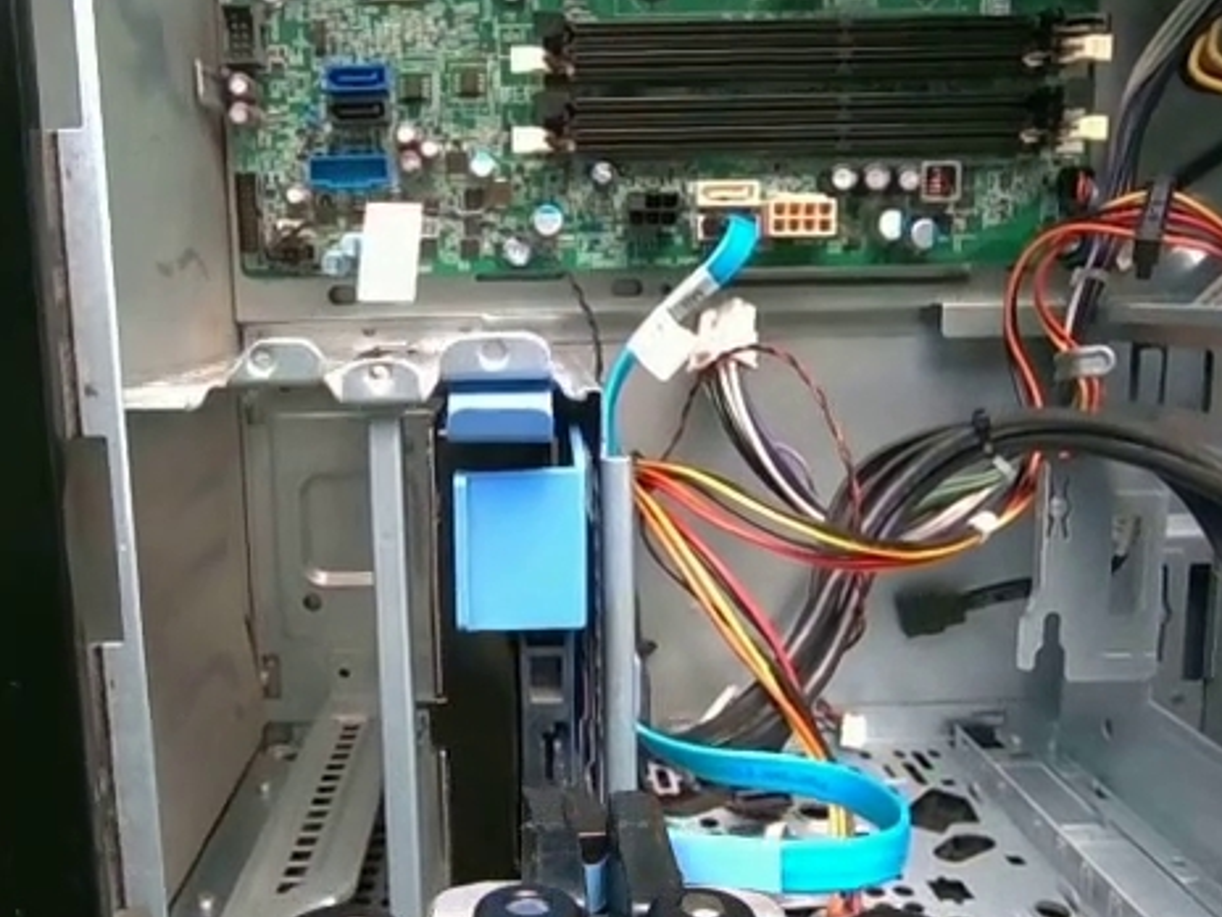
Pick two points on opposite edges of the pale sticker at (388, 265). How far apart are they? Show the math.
Actual size: about 2.3 cm
Endpoints: (385, 301), (394, 204)
Apparent size = sqrt((394 - 385)^2 + (301 - 204)^2) = 97 px
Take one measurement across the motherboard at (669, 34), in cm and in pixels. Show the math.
Actual size: about 23.7 cm
Endpoints: (225, 34), (1102, 34)
Apparent size = 1102 - 225 = 877 px
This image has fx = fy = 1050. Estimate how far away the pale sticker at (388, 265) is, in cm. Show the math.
Distance = focal length * actual size / apparent size = 1050 * 2.3 / 97 = 24.9 cm
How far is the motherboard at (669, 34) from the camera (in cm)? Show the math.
Distance = focal length * actual size / apparent size = 1050 * 23.7 / 877 = 28.4 cm
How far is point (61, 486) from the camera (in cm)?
15.1
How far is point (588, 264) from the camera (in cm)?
30.1
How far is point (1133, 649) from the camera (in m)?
0.27
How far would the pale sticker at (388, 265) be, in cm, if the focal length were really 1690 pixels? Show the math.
Distance = focal length * actual size / apparent size = 1690 * 2.3 / 97 = 40.1 cm
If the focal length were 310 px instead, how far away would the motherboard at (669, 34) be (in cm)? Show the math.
Distance = focal length * actual size / apparent size = 310 * 23.7 / 877 = 8.4 cm
